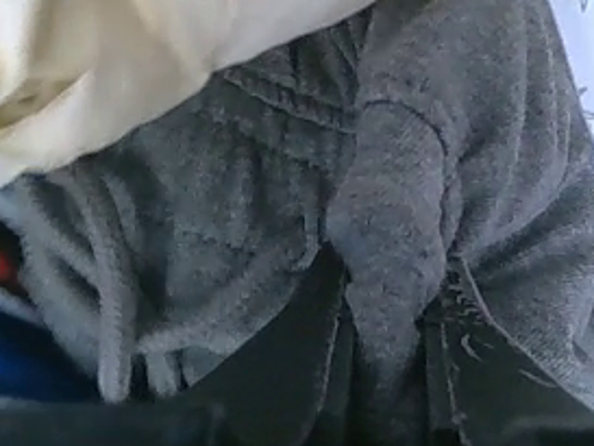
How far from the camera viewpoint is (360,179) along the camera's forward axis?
0.120 meters

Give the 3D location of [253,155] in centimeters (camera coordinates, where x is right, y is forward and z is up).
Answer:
(-0.8, 16.4, 1.3)

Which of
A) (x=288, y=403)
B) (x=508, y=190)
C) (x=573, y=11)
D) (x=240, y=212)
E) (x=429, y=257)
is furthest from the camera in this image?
(x=573, y=11)

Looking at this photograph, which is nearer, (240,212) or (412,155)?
(412,155)

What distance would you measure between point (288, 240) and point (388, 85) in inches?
1.63

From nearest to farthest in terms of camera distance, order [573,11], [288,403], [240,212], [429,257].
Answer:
1. [288,403]
2. [429,257]
3. [240,212]
4. [573,11]

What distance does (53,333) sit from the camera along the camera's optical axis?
0.187m

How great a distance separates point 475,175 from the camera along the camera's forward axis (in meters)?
0.135

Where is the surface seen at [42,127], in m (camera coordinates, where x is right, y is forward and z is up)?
(-0.040, 0.140, 0.016)

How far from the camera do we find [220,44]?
0.141m

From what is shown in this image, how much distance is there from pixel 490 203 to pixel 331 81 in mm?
40

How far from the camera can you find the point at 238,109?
164 millimetres

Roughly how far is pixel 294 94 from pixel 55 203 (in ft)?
0.180

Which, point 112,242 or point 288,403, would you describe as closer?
point 288,403

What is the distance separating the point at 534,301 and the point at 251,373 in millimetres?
69

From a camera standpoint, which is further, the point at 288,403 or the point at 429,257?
the point at 429,257

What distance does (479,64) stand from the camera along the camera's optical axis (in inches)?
5.39

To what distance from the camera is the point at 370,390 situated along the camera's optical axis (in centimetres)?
10.2

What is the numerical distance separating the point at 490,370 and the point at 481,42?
6.8 centimetres

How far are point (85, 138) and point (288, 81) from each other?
39 mm

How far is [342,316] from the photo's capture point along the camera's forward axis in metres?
0.108

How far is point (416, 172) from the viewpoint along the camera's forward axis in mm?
122

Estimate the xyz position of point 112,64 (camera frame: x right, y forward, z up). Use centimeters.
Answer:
(-2.9, 13.8, 2.5)
